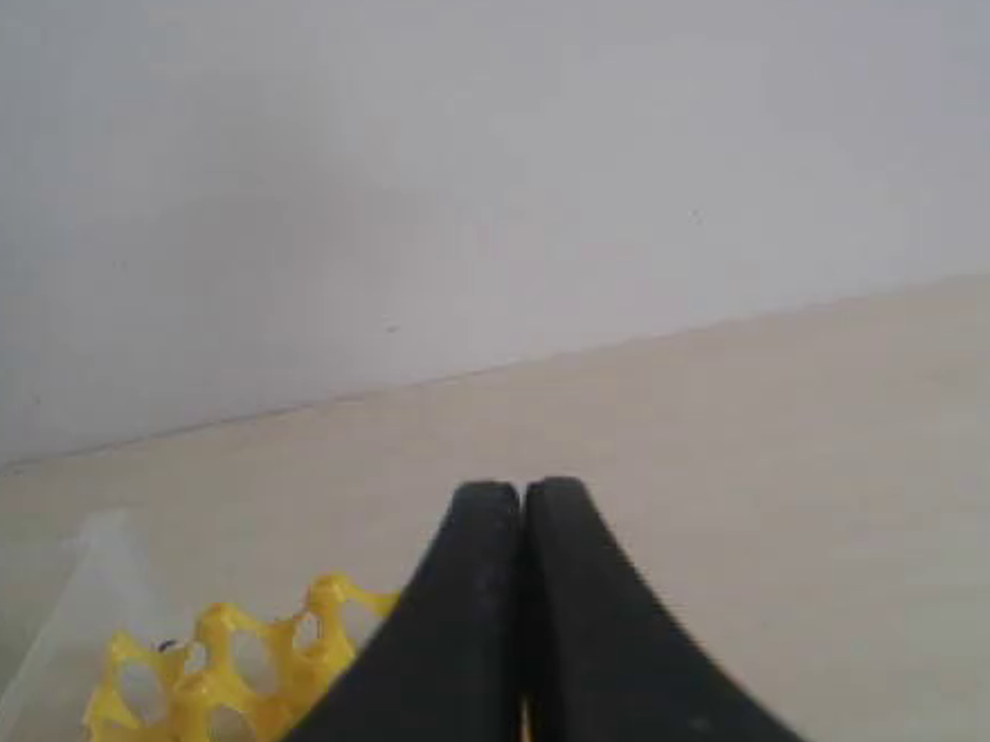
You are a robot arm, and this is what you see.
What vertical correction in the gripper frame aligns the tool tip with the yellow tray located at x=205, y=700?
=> 22.6 cm down
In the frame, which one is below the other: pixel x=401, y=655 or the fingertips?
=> pixel x=401, y=655
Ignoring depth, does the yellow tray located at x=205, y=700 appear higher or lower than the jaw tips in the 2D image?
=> lower
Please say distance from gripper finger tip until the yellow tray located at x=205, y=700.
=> 34.1 cm
